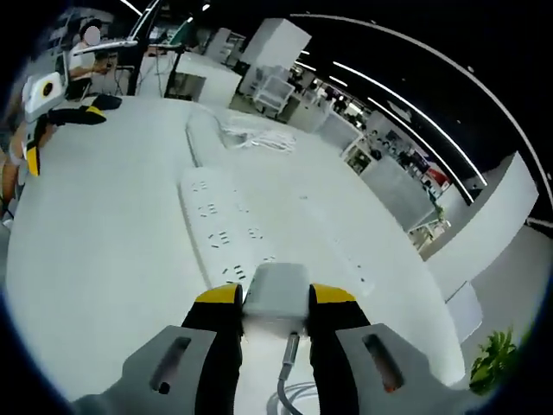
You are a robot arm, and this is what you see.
the white charger seen at 276,290 camera depth: 9.8 cm
the spot at pixel 342,69 z-depth: 339.4 cm
depth to the power strip seen at 218,233: 20.9 cm
depth gap the spot at pixel 276,64 vs the spot at pixel 192,119: 288.6 cm
lens-to-spot at pixel 219,121 distance: 49.5 cm
